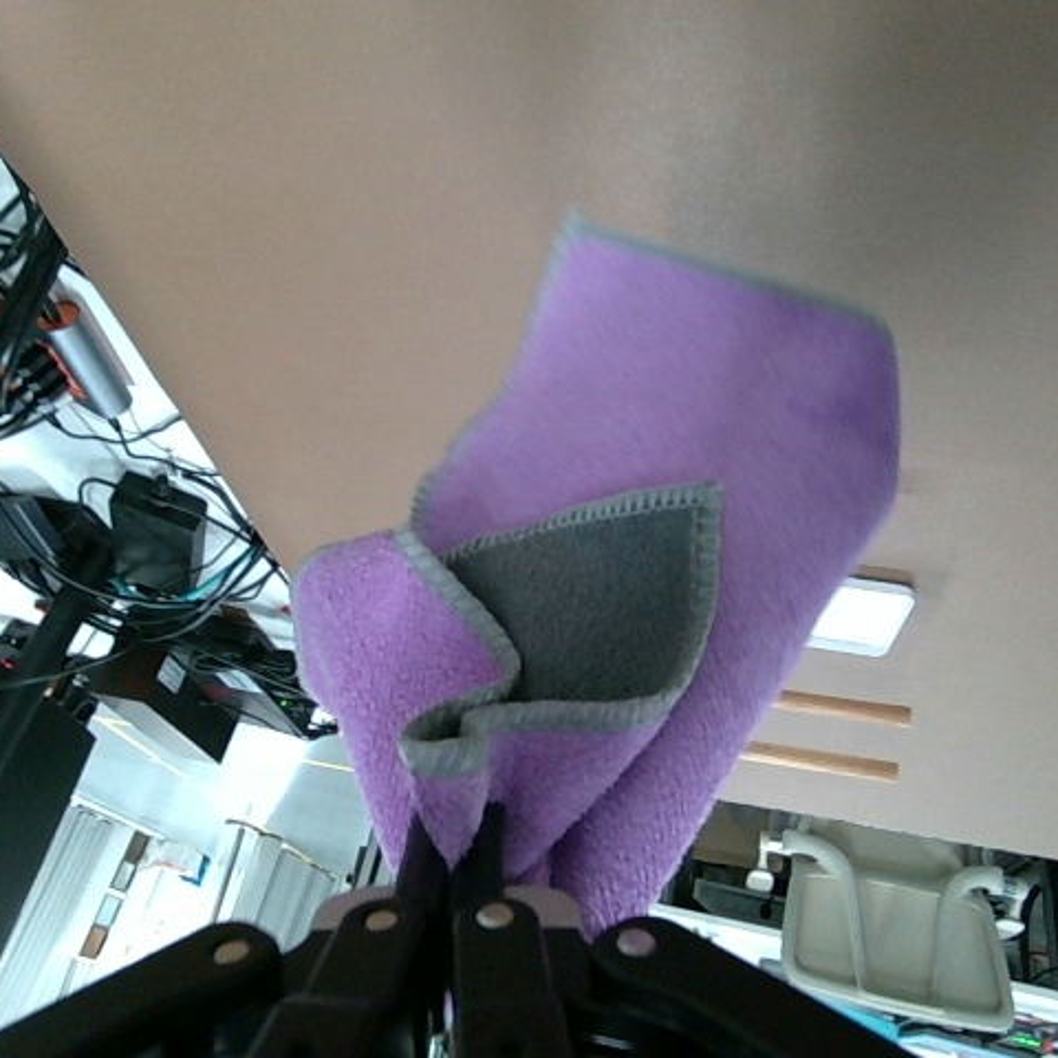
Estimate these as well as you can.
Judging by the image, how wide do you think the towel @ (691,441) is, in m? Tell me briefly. My estimate is 0.092 meters.
